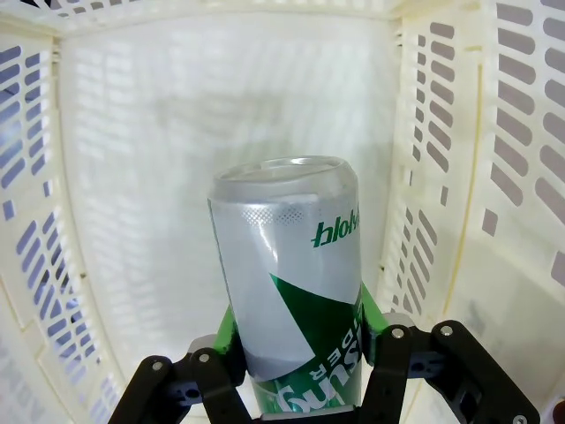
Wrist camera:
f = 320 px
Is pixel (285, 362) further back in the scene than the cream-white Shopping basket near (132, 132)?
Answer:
no
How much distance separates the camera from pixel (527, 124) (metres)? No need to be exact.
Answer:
0.09 meters
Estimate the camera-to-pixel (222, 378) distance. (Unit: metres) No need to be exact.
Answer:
0.09 meters
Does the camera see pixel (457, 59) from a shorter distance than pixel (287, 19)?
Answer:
yes
